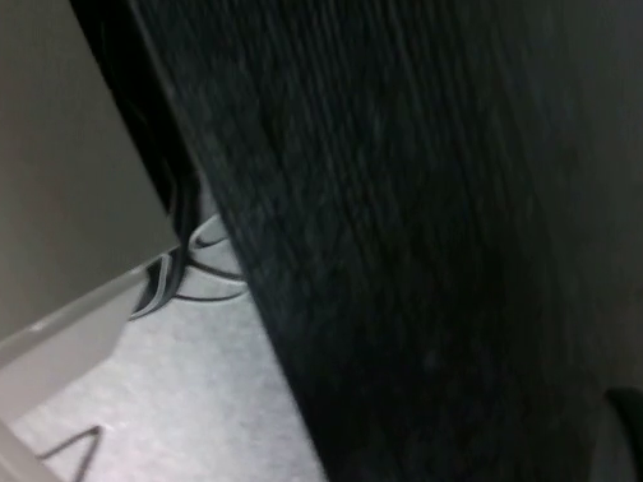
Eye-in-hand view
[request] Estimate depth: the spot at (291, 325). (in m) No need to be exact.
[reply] approx. 0.35 m
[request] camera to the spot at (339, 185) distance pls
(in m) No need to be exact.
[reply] approx. 0.34 m
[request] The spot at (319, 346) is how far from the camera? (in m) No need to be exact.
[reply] approx. 0.36 m
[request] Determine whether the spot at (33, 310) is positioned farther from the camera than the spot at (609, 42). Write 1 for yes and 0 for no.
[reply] 1
